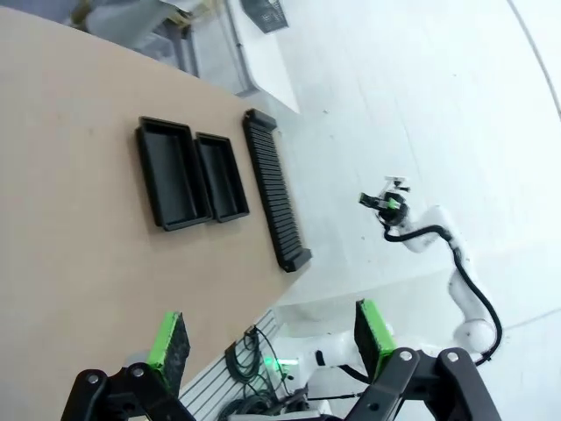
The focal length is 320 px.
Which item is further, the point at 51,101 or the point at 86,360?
the point at 51,101

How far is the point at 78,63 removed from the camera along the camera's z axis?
371 mm

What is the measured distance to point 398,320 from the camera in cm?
183.6

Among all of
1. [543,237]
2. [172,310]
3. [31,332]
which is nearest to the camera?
[31,332]

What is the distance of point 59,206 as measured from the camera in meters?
0.319

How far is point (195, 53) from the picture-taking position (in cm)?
235.7

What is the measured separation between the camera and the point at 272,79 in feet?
4.322

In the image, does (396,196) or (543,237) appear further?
(543,237)

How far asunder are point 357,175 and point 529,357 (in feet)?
5.927

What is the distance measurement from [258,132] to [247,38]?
0.553 m

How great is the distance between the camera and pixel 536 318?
4.956ft

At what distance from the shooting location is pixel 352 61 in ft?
6.298

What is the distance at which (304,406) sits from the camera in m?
1.021

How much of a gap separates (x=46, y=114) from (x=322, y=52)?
6.677 ft

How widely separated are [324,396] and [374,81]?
231.4 cm

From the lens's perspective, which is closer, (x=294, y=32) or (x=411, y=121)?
(x=411, y=121)

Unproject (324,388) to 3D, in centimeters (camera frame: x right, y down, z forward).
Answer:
(34.9, 133.7, 215.9)

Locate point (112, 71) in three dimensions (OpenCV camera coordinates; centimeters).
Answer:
(-27.7, -23.8, 44.0)

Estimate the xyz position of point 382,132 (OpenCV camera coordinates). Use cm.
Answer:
(65.6, -52.2, 189.5)

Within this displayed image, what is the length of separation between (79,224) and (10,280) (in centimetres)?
12.2

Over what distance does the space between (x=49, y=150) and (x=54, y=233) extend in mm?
105

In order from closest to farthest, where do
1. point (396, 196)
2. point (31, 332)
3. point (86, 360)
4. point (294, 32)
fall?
1. point (31, 332)
2. point (86, 360)
3. point (396, 196)
4. point (294, 32)

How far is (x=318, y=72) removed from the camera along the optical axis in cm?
201.7
